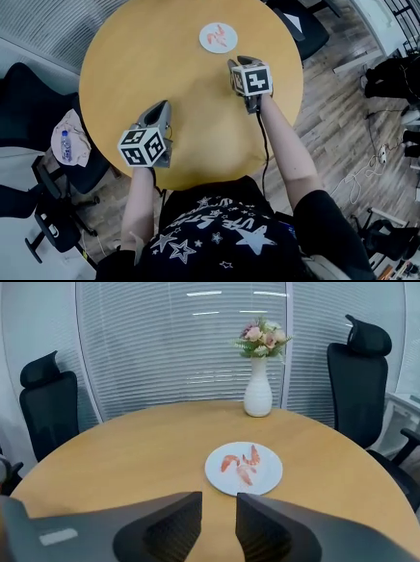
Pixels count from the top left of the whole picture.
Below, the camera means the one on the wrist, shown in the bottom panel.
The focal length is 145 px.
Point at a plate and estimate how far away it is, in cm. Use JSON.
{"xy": [266, 481], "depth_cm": 23.9}
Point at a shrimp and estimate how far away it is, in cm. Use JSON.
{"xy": [245, 477], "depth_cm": 25.5}
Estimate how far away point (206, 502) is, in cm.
22.0
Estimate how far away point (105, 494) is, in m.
0.228
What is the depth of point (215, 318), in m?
0.580
